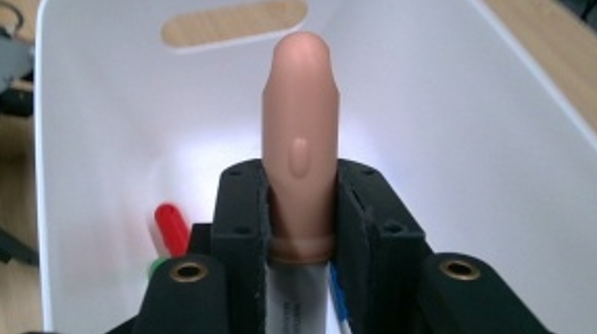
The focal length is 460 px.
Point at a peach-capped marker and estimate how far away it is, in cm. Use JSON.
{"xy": [301, 97], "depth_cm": 9.3}
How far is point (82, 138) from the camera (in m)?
0.205
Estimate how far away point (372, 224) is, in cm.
7.5
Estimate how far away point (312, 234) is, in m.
0.094
